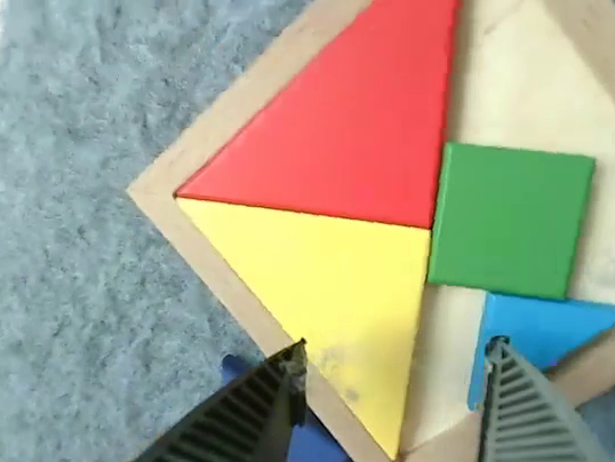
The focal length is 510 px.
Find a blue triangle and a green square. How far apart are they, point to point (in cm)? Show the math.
Blue triangle: pixel (543, 326), depth ≈ 13.5 cm
Green square: pixel (509, 217), depth ≈ 12.9 cm
Gap across the image ≈ 3.0 cm
Depth gap = 13.5 − 12.9 = 0.6 cm
Total distance = √(gap across the image² + depth gap²) = √(3.0² + 0.6²) = 3.1 cm
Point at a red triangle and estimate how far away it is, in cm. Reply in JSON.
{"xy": [353, 116], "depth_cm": 12.9}
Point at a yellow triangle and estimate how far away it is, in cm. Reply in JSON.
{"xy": [326, 286], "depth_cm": 14.1}
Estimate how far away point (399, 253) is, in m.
0.136
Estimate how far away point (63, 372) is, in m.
0.173
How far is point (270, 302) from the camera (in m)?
0.145
